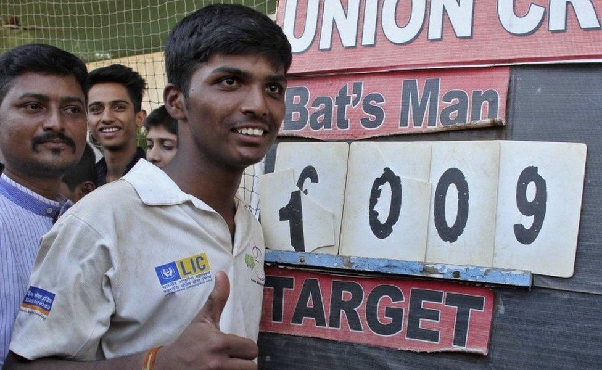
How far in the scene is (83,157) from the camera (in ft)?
12.1

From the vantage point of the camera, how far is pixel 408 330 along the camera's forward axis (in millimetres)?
2164

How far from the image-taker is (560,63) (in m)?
2.03

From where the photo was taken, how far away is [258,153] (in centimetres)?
176

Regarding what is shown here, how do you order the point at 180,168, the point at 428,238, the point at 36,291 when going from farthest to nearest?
1. the point at 428,238
2. the point at 180,168
3. the point at 36,291

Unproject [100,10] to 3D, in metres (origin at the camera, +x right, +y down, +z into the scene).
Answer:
(-1.39, -1.21, 4.55)

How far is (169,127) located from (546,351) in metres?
2.11

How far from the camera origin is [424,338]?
214cm

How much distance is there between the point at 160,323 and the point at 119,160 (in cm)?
196

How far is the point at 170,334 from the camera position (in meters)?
1.59

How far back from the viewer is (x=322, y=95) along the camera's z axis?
7.91ft

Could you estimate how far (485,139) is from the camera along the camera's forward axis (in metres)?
2.12

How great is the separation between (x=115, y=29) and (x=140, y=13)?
27cm

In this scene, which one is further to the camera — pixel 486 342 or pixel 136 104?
pixel 136 104

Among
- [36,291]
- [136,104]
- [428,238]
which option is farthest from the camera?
[136,104]

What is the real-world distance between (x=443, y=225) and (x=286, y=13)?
3.27 ft

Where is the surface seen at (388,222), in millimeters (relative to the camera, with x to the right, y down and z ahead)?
(296, 126, 2209)

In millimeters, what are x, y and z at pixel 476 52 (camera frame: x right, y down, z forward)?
(574, -435, 2146)

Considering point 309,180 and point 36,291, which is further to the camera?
point 309,180

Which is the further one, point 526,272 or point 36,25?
point 36,25

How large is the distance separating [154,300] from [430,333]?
97cm

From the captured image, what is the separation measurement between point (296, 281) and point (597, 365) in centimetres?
100

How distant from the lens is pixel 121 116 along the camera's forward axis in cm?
347
